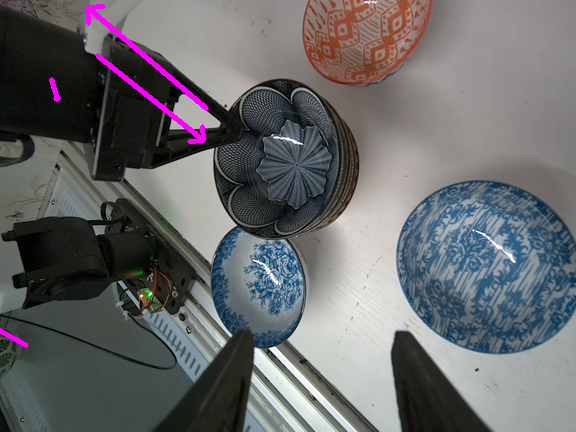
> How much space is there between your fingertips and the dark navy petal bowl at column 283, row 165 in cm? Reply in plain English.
That's about 17.4cm.
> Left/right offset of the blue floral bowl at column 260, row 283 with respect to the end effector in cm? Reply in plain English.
6.9cm left to line up with the blue floral bowl at column 260, row 283.
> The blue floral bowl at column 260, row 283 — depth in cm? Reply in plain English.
I'd estimate 31.8cm.
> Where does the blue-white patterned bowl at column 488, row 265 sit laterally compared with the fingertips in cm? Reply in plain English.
Should be 14.9cm right.
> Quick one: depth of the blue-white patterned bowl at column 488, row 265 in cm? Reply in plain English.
Approximately 23.1cm.
